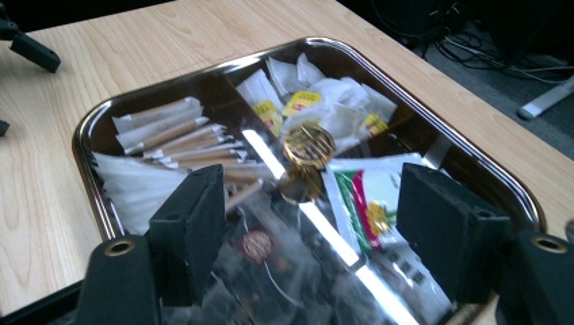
What's the camera depth reading for the round gold foil-topped capsule at [309, 144]? Roughly is fine. -> ~19 centimetres.
How far is the spot at pixel [207, 34] beyond the spot at pixel [266, 305] as seen from the camera? Roughly is fine. -> ~24 centimetres.
How far into the scene is the spot at pixel [340, 179], counting from the camera? Roughly is fine. -> ~20 centimetres.
